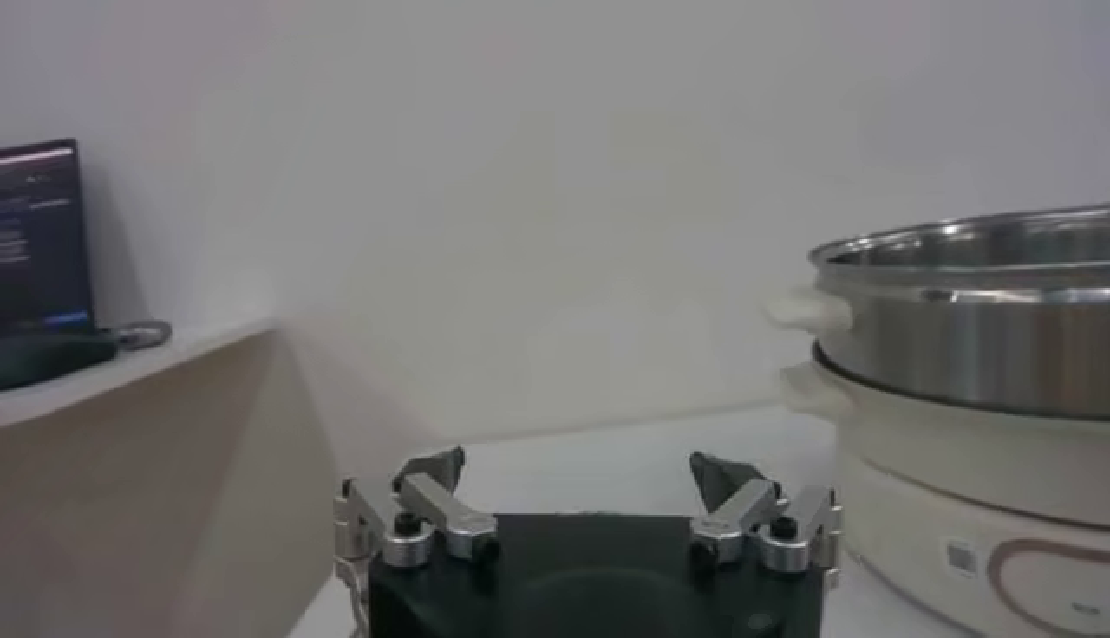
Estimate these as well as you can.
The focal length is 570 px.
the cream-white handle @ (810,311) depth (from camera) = 14.4 inches
